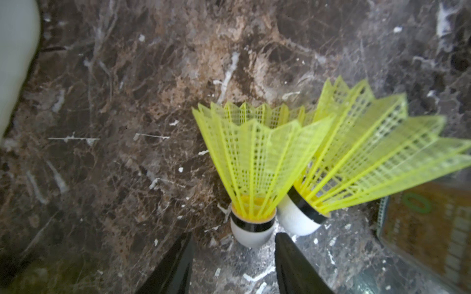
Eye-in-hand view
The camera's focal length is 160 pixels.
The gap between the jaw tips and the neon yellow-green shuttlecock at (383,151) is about 3 inches.
